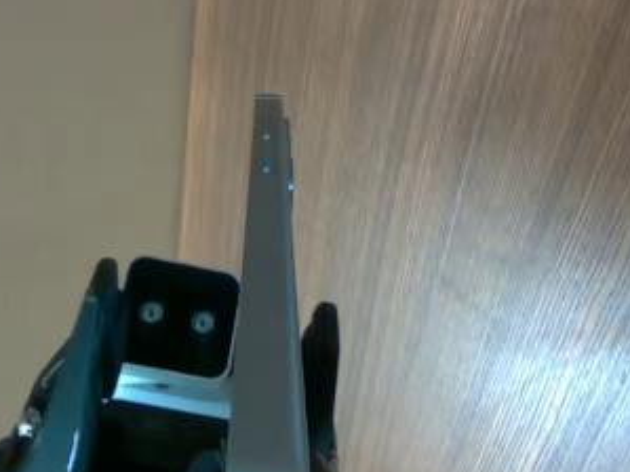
Query: Looking at this photo, what's the depth of the spot at [559, 9] in meters? Just the number.
Result: 0.34
Query: Looking at this photo, what's the depth of the spot at [399, 60] in meters? Just the number.
Result: 0.42
Query: Looking at this photo, what's the depth of the spot at [315, 228] in meters? Just the number.
Result: 0.52
Query: Looking at this photo, what's the depth of the spot at [64, 180] in meters? Just the number.
Result: 0.55
